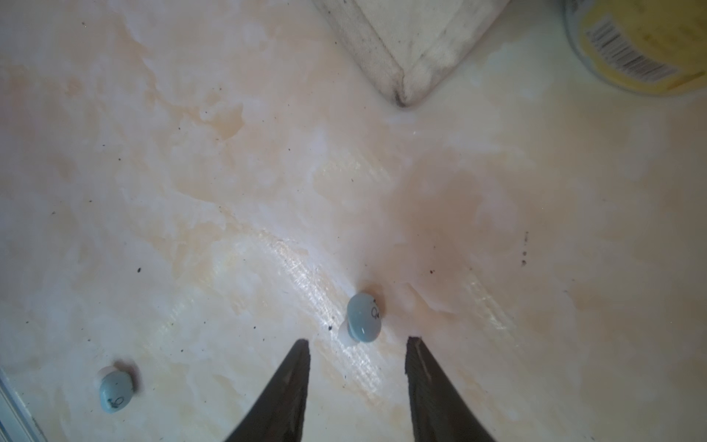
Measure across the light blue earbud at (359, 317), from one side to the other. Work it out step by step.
Physical span ≈ 1.5 cm
Edges: (347, 319), (380, 315)
Apparent span = √((380 − 347)² + (319 − 315)²) = 33 px
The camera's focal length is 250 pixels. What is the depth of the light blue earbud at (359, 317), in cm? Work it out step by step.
Distance from the camera = focal length × physical span ÷ apparent span = 250 × 1.5 ÷ 33 = 11.4 cm
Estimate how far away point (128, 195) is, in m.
0.154
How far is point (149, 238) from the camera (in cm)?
15.3
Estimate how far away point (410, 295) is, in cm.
12.4
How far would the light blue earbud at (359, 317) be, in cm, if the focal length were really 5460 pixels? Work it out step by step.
Distance from the camera = focal length × physical span ÷ apparent span = 5460 × 1.5 ÷ 33 = 248.2 cm
